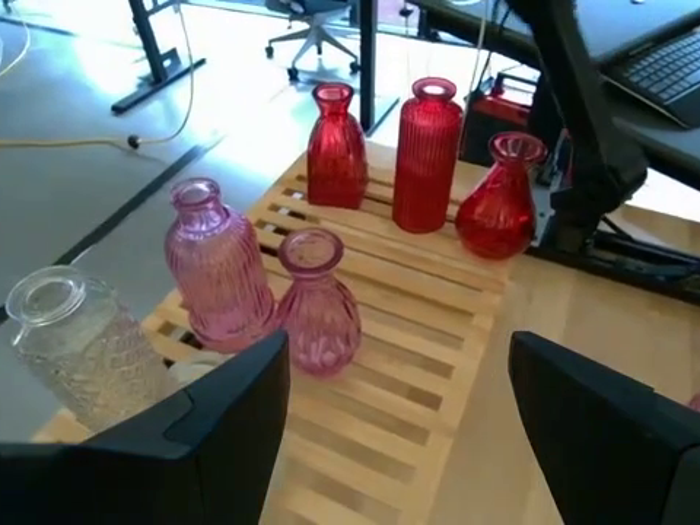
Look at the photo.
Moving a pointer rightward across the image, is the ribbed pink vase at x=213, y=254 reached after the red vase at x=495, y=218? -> no
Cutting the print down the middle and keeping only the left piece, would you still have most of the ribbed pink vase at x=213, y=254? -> yes
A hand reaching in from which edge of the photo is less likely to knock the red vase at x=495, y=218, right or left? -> left
